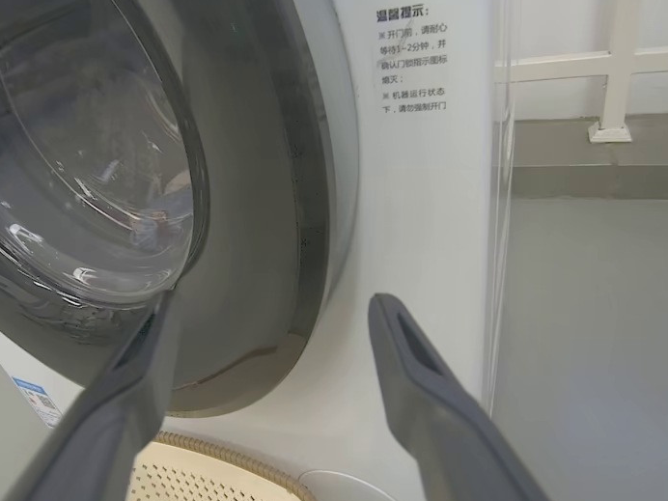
Question: From where the camera sits, does the point at 365,120 lie nearer than the point at 226,306?
Answer: yes

Question: Estimate, in the real 3D scene, the distance from the point at 226,306 to the point at 338,465. Measure in centimeters.
Answer: 21.2 centimetres

Question: From this vantage point, how far off is the point at 338,465? Measure in centimeters.
Answer: 40.5 centimetres

